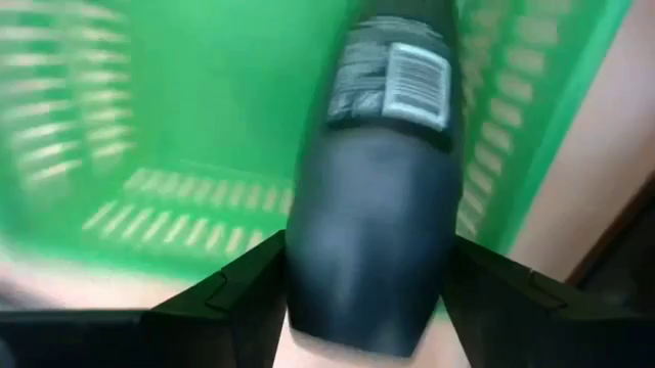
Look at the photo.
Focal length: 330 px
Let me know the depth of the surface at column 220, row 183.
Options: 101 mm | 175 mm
175 mm
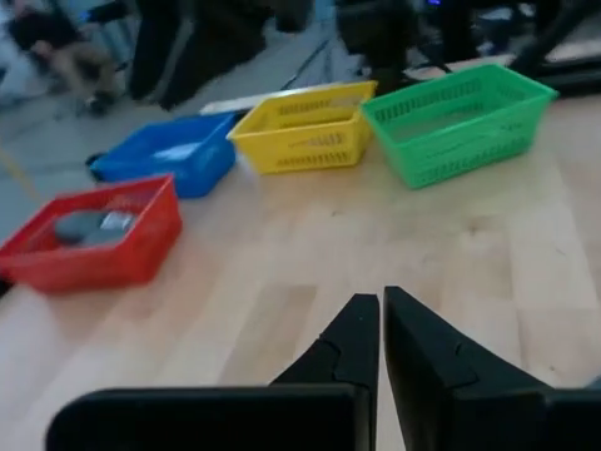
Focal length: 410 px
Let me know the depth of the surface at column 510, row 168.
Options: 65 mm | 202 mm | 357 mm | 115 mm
357 mm
